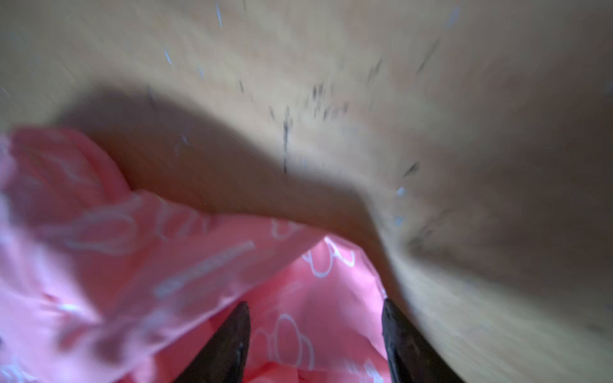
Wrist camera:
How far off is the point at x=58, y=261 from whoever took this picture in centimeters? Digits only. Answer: 9.5
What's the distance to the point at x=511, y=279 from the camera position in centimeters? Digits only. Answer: 9.4
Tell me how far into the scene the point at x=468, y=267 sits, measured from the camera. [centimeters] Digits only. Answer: 9.9
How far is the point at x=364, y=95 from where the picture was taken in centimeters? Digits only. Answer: 10.4
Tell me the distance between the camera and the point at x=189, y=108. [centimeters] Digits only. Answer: 14.5
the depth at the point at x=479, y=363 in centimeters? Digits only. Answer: 10.5
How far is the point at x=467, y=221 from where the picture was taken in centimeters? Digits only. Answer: 9.7
